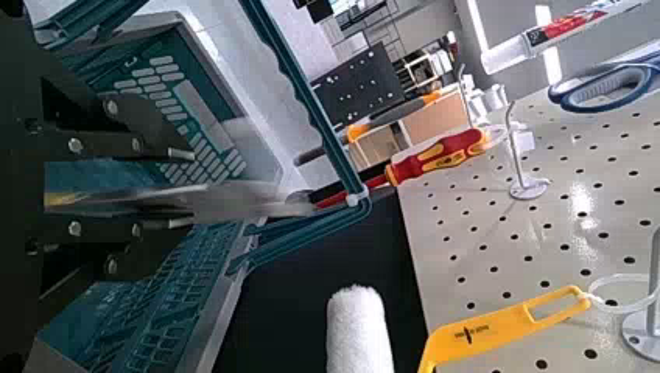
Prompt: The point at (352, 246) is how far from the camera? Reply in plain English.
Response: The point at (352, 246) has a depth from the camera of 449 mm.

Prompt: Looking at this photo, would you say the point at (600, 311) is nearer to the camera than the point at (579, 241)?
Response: yep

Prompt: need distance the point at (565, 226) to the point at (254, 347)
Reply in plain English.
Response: distance from the point at (565, 226) to the point at (254, 347) is roughly 339 mm

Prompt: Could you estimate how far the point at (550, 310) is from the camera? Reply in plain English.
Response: The picture puts the point at (550, 310) at a depth of 242 mm.

